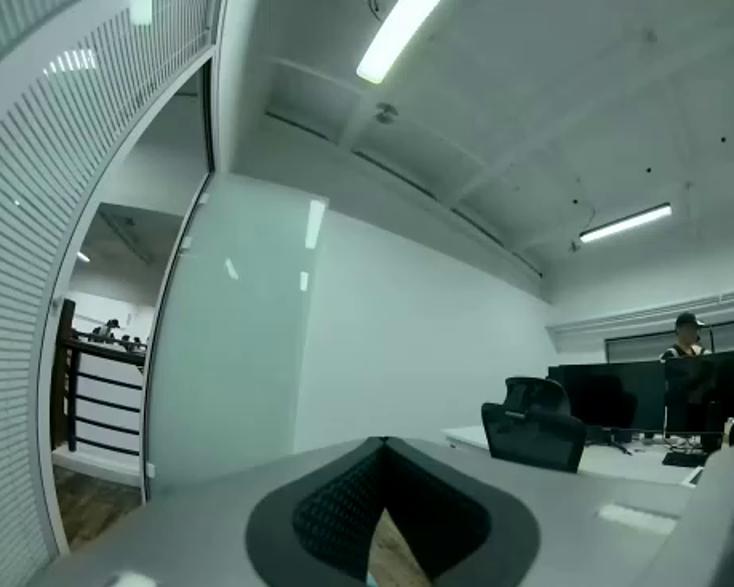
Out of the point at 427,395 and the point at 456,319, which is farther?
the point at 456,319

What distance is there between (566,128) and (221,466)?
3829mm

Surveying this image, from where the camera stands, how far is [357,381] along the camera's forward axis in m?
1.889

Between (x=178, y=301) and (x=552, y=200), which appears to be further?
(x=552, y=200)

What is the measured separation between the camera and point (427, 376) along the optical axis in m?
2.195

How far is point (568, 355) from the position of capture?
11.219ft

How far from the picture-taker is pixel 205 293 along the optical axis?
4.305 feet

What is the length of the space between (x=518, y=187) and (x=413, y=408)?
302.8 cm

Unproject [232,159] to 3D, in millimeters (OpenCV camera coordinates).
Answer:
(-1130, -1149, 1792)

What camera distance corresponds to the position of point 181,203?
5.943ft

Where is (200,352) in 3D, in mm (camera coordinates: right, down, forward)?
(-965, 321, 1218)

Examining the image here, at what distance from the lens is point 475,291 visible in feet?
9.323

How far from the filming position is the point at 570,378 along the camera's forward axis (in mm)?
1133

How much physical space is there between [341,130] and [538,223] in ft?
10.193

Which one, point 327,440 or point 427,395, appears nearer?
point 327,440

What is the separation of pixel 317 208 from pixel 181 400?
61.03 inches

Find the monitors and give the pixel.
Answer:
(702, 387)

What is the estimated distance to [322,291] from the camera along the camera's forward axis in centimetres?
198.4
